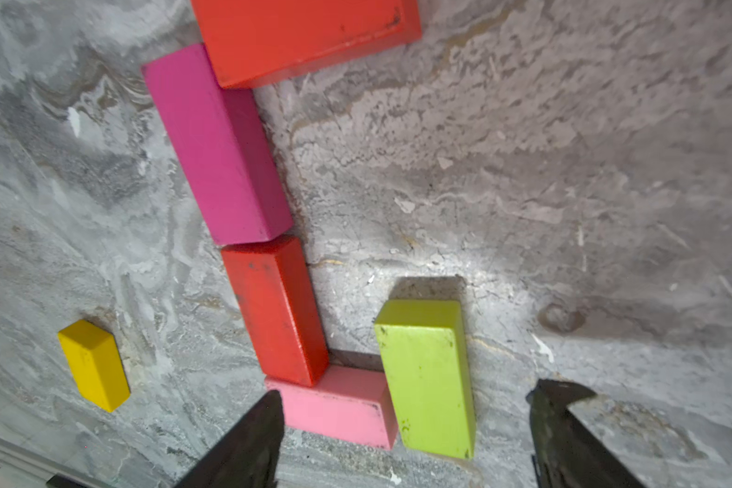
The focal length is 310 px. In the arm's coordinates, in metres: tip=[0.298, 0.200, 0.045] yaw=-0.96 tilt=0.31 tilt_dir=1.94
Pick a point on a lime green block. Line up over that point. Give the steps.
Lime green block: pixel (425, 376)
Where the gripper would land: (426, 365)
Error right in the picture ≈ -0.001 m
Error up in the picture ≈ -0.004 m
Picture right, in the arm's axes = (cos(yaw), sin(yaw)) = (cos(-0.96), sin(-0.96)) = (0.574, -0.819)
Picture up, in the arm's axes = (-sin(yaw), cos(yaw)) = (0.819, 0.574)
Move = error right × picture right + error up × picture up = -0.001 × (0.574, -0.819) + (-0.004) × (0.819, 0.574) = (-0.004, -0.001) m
New position = tip + move = (0.298, 0.200) + (-0.004, -0.001) = (0.294, 0.199) m
Length of the move = √((-0.004)² + (-0.001)²) = 0.004 m
Already lined up (within 0.02 m)? 0.004 < 0.02, so yes
